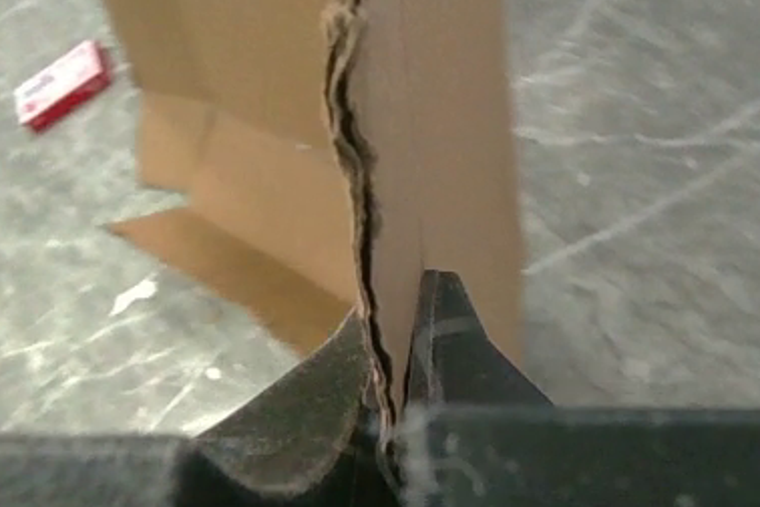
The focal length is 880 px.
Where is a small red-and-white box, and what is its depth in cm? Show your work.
Pixel: (65, 85)
Endpoints: (19, 116), (105, 57)
Size in pixels = √((105 - 19)² + (116 - 57)²) = 104 px
Physical size ≈ 7.7 cm
Distance from the camera = focal length × physical size / size in pixels = 880 × 7.7 / 104 = 65.2 cm
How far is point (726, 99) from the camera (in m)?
0.44
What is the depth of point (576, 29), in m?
0.50
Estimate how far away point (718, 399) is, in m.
0.38
